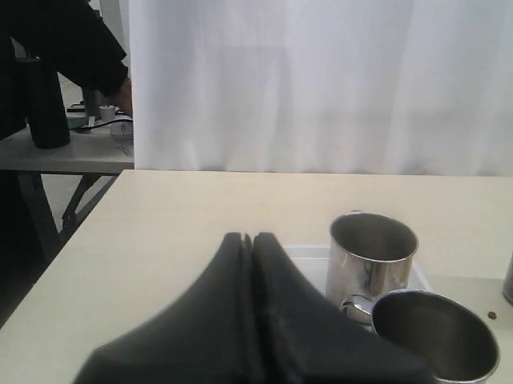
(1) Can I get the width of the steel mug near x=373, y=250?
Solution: 75 millimeters
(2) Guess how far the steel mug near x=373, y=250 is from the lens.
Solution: 422 millimeters
